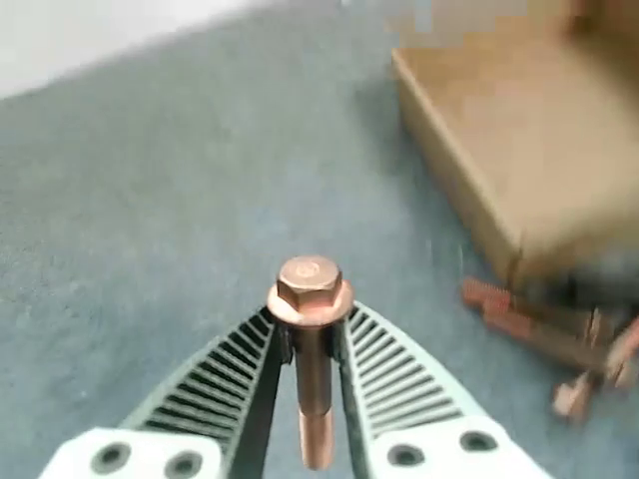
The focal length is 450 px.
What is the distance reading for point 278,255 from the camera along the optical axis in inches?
11.75

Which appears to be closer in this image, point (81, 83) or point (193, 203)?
point (193, 203)

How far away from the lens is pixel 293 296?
0.367 feet

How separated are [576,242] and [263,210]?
0.634 ft

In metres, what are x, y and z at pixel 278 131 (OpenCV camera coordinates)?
(-0.032, -0.083, 0.346)

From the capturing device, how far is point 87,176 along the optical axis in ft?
1.227

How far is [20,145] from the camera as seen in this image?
1.354 ft

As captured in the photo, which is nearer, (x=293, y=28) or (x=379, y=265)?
(x=379, y=265)

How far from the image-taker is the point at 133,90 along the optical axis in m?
0.408

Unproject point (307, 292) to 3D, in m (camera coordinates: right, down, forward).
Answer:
(-0.003, 0.013, 0.110)

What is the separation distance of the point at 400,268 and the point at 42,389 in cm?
24.4

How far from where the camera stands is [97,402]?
0.281 meters

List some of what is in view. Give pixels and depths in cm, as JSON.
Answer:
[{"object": "cardboard box", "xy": [519, 131], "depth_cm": 29.4}, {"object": "copper bolt", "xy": [312, 349], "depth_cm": 11.5}]

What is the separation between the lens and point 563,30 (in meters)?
0.318

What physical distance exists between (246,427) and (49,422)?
26.4 cm

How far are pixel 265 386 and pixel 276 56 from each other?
0.339m

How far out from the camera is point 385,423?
0.263 ft

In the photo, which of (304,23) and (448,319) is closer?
(448,319)
